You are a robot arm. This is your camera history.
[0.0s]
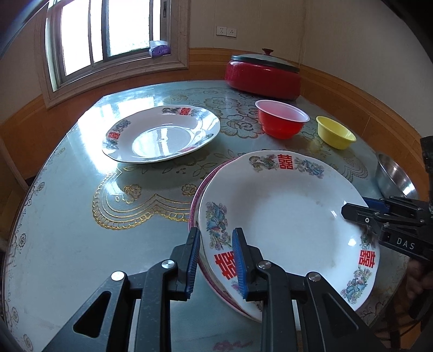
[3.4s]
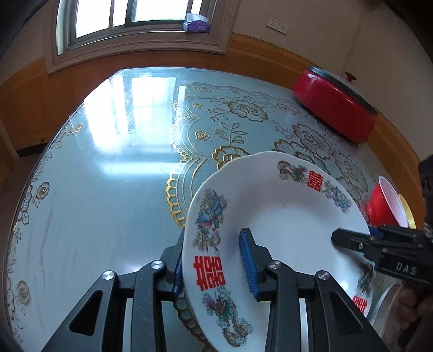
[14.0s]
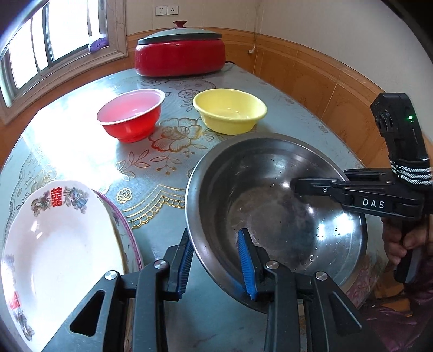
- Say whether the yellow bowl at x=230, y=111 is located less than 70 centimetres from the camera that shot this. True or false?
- True
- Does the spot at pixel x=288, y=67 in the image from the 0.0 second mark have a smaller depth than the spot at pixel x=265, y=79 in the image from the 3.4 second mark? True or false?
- True
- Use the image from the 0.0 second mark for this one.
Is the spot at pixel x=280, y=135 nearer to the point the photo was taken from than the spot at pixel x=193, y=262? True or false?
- False
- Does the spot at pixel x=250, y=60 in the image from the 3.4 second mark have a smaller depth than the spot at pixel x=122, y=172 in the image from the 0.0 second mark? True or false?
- False
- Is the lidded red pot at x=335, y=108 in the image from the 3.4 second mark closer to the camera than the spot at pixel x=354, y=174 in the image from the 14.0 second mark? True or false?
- False
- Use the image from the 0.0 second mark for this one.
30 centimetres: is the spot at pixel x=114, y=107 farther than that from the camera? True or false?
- True
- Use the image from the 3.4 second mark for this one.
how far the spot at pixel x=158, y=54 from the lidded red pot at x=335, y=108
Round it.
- 105 centimetres
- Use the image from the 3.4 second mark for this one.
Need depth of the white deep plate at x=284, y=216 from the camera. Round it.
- 15 centimetres
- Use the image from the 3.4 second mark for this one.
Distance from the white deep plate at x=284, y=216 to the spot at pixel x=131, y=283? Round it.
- 13 centimetres
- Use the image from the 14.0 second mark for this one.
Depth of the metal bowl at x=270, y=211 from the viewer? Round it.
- 18 centimetres
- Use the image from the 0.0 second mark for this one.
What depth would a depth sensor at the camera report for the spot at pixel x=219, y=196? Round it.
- 15 centimetres
